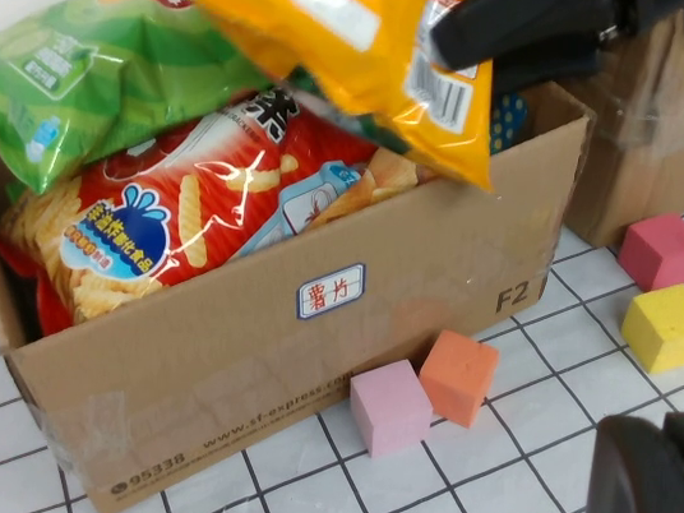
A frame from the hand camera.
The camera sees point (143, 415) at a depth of 14.6 inches.
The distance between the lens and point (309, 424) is 18.1 inches.
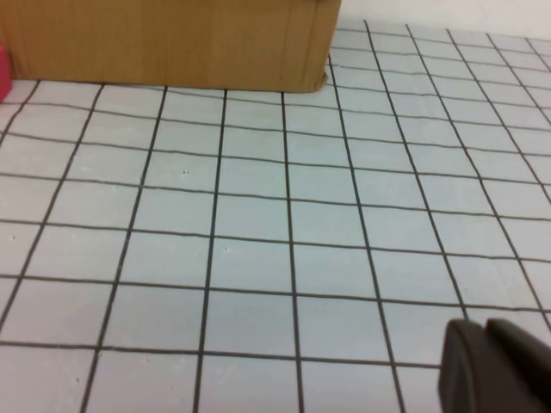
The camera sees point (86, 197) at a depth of 12.5 inches.
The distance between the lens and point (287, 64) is 16.4 inches.
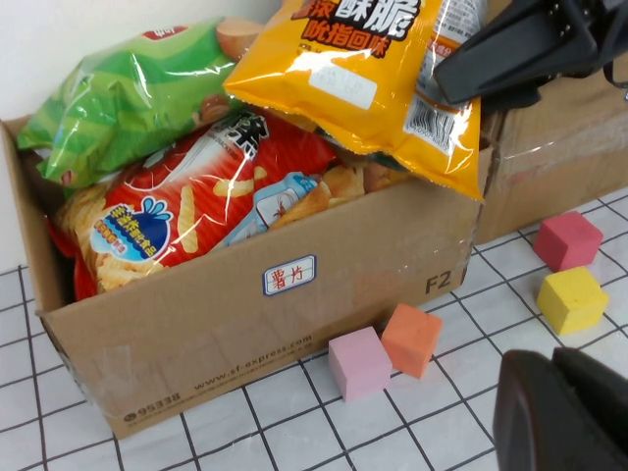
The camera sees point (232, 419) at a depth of 17.4 inches.
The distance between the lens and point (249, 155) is 15.5 inches.
